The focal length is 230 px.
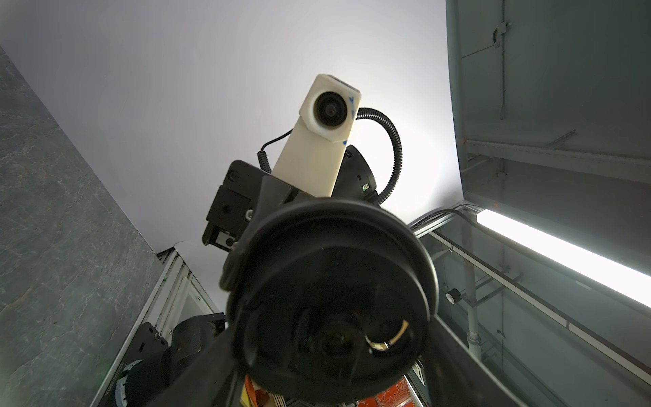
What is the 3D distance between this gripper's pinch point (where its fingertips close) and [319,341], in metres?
0.014

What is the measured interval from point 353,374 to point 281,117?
0.572 metres

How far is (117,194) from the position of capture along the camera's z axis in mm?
520

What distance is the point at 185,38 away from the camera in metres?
0.472

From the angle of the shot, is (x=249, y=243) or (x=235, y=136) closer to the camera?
(x=249, y=243)

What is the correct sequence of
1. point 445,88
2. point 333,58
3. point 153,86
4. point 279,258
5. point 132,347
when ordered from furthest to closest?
point 445,88, point 333,58, point 153,86, point 132,347, point 279,258

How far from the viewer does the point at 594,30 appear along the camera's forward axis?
170.9 centimetres

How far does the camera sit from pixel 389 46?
609mm

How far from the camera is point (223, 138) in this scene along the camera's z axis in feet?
1.821

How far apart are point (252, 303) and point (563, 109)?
9.716 feet

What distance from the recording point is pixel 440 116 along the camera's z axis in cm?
73.6

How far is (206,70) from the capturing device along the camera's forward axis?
50.1 cm

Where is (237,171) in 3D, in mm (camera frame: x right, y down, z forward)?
(-64, -19, 159)

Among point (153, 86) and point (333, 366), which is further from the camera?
point (153, 86)

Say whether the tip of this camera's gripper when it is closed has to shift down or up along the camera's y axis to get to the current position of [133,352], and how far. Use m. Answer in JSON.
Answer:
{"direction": "down", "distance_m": 0.175}

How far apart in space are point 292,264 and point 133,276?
0.519 metres

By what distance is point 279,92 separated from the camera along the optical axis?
56.0 centimetres

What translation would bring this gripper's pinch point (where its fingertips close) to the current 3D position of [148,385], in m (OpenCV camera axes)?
(-0.251, 0.190, 0.223)

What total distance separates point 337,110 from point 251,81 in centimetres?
47.6

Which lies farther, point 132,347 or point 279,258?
point 132,347

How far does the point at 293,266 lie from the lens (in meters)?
0.073

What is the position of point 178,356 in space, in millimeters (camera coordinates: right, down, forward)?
(-210, 202, 318)

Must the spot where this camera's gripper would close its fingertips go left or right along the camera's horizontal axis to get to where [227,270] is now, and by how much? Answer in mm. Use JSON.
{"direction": "left", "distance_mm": 37}

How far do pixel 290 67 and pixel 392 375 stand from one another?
1.963ft

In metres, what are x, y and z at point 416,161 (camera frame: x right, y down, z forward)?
(0.287, -0.122, 0.761)

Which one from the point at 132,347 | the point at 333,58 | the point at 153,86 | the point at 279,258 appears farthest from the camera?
the point at 333,58

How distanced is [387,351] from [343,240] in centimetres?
4.7
